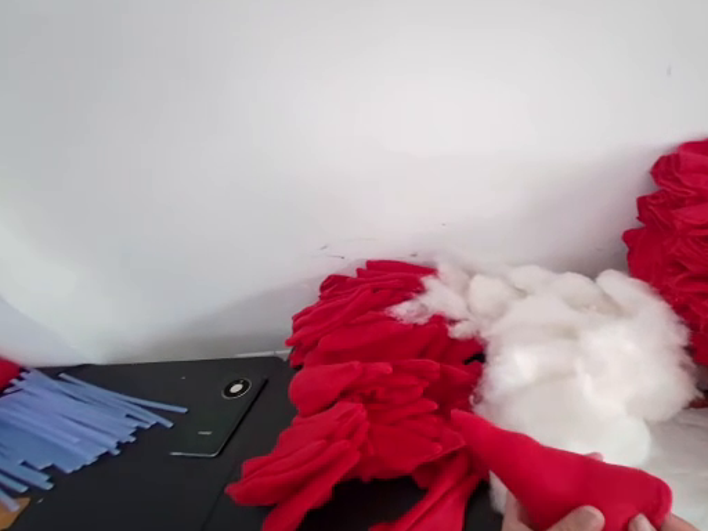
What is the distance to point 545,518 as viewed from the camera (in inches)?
10.61

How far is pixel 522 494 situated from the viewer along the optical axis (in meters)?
0.280

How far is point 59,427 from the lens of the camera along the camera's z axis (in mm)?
819

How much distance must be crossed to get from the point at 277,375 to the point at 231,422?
110 mm

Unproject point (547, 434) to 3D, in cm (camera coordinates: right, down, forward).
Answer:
(19.9, 23.6, 43.1)

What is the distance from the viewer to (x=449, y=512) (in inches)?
18.99

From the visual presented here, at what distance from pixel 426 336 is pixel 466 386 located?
0.109 m

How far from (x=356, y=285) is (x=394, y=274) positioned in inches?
2.51

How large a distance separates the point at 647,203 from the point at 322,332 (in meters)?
0.529

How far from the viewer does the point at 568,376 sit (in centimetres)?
41.4

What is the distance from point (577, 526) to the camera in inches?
9.69

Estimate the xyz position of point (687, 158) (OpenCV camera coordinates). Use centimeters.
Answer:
(40.0, -17.5, 44.3)

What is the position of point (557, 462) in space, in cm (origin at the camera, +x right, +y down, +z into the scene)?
(13.3, 17.5, 27.4)

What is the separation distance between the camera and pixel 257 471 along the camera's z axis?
0.556m

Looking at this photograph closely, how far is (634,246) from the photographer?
22.03 inches

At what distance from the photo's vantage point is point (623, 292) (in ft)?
1.528
